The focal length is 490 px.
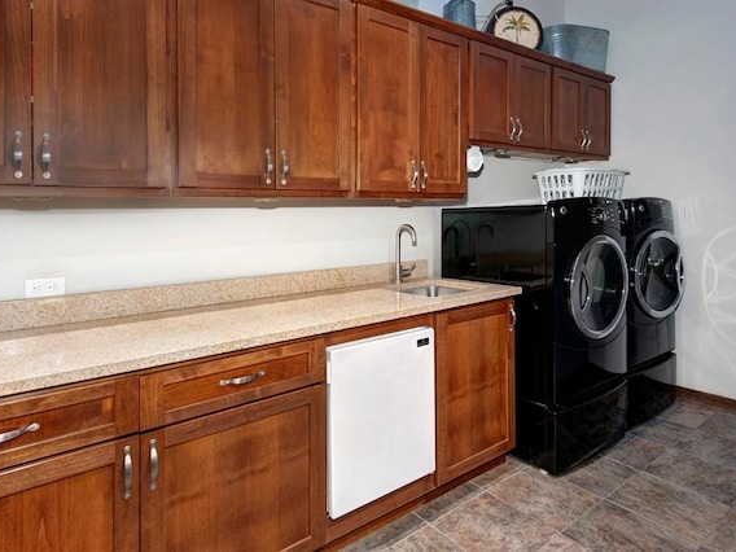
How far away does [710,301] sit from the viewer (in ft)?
10.8

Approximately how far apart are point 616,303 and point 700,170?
130cm

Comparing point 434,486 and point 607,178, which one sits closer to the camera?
point 434,486

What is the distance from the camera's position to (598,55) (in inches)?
138

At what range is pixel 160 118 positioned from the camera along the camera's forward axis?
1.71 meters

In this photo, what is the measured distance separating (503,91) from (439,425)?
1900mm

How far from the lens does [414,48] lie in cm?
240

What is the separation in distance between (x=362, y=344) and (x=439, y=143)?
121cm

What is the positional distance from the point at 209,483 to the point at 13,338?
2.58 feet

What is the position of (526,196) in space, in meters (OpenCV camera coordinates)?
(1.15, -0.58, 3.57)

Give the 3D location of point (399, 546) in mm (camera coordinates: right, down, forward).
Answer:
(126, 1070, 1958)

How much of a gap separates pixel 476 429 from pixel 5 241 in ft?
6.82

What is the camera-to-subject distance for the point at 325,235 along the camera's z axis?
8.48ft

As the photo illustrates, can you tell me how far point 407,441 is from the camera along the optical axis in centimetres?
206

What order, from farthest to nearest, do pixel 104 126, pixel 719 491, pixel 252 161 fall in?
pixel 719 491 > pixel 252 161 > pixel 104 126

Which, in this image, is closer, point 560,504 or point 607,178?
point 560,504

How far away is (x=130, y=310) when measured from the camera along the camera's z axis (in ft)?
6.39

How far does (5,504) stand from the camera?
1.20 metres

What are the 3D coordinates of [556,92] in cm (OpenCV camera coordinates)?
(122, -118, 317)

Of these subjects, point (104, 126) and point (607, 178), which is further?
point (607, 178)

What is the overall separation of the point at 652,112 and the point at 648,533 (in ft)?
9.19

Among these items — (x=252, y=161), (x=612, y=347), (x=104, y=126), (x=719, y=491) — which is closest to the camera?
(x=104, y=126)

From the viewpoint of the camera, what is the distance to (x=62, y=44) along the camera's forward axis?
59.8 inches
